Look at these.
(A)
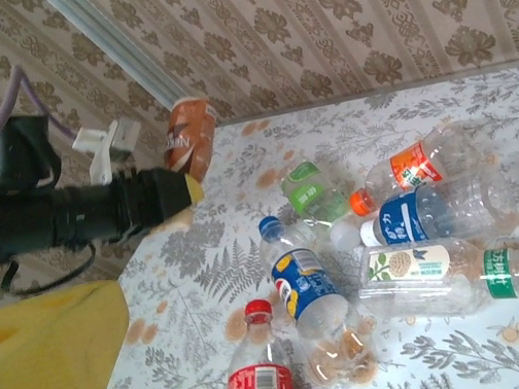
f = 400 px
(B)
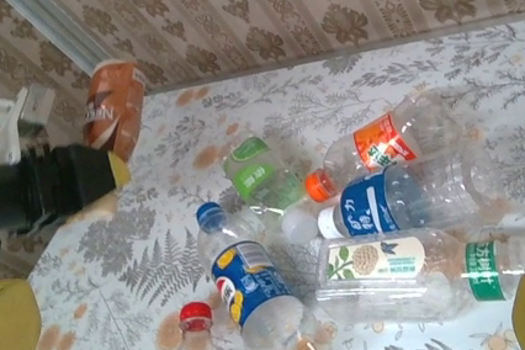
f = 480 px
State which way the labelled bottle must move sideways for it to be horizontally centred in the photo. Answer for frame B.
left
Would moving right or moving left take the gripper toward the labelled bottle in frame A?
right
